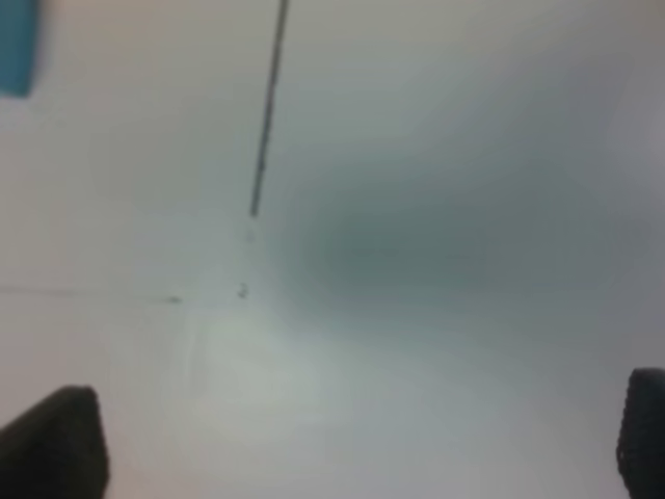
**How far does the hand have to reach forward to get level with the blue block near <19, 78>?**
Roughly 16.2 cm

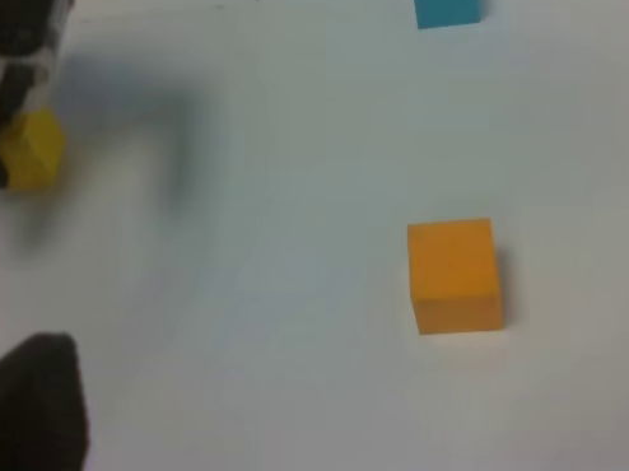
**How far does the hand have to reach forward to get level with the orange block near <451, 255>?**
Roughly 21.8 cm

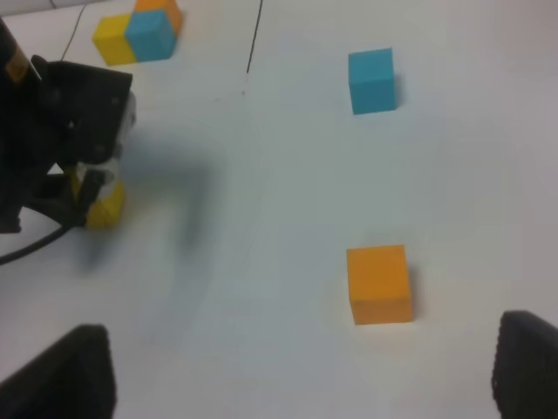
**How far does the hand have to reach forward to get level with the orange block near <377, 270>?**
Roughly 21.7 cm

